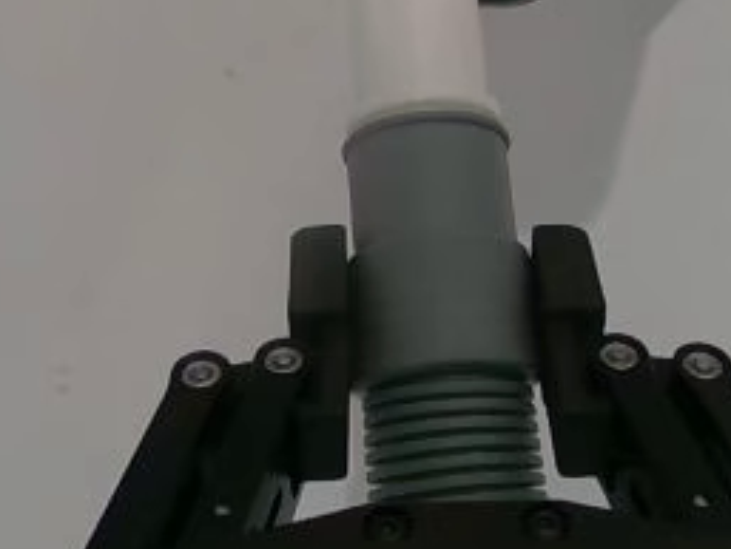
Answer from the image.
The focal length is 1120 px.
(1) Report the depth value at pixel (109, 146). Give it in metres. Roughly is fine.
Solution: It's roughly 0.31 metres from the lens.
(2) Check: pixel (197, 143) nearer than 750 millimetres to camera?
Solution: Yes
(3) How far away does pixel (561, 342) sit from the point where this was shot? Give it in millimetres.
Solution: Close to 157 millimetres.
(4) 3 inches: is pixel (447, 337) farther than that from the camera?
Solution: Yes
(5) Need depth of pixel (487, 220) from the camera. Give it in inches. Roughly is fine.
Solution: 6 inches, roughly.
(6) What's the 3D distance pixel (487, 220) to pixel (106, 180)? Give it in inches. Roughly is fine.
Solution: Estimated: 7 inches.
